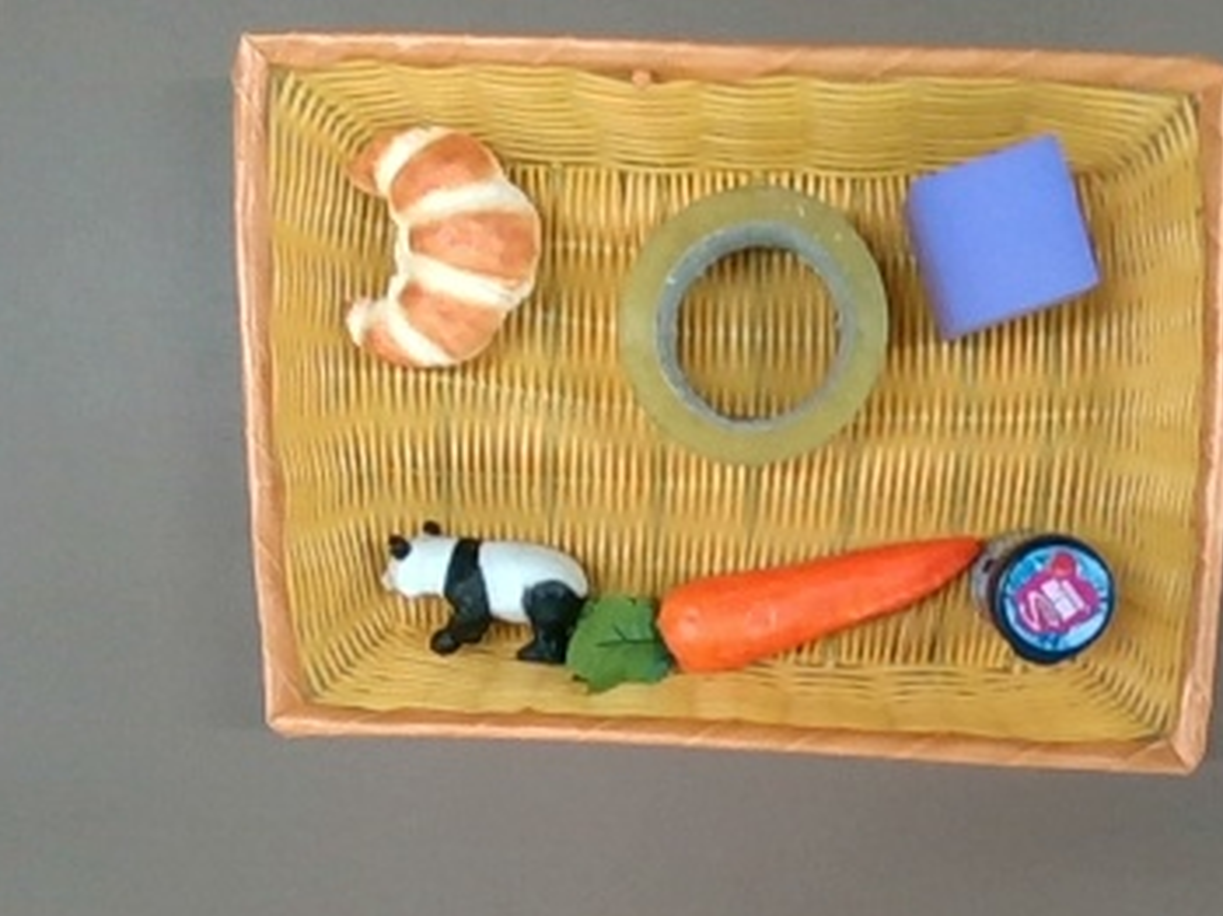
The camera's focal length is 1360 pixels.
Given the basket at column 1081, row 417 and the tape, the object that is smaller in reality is the tape.
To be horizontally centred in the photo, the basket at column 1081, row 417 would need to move left.
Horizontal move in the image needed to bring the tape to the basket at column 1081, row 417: right.
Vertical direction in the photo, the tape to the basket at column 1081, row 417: down.
